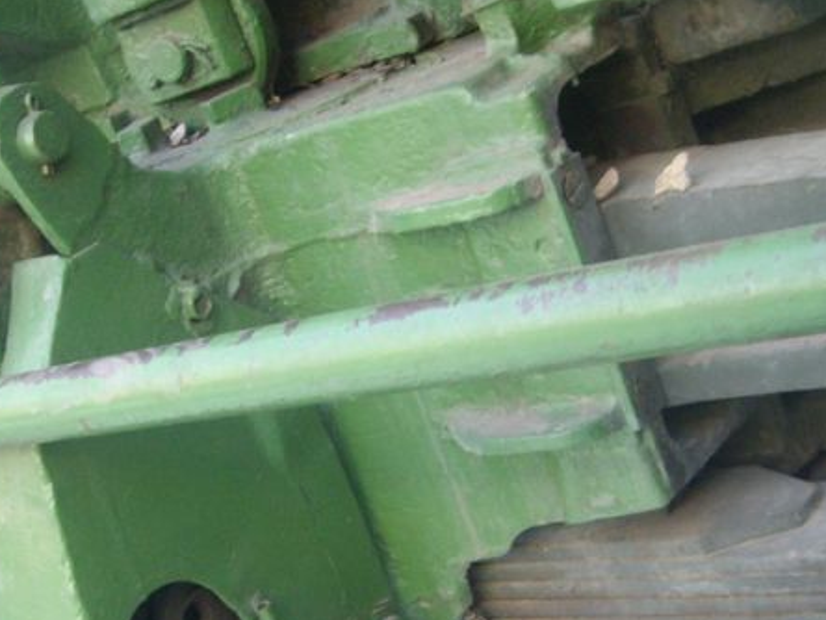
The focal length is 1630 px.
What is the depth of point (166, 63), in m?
1.024
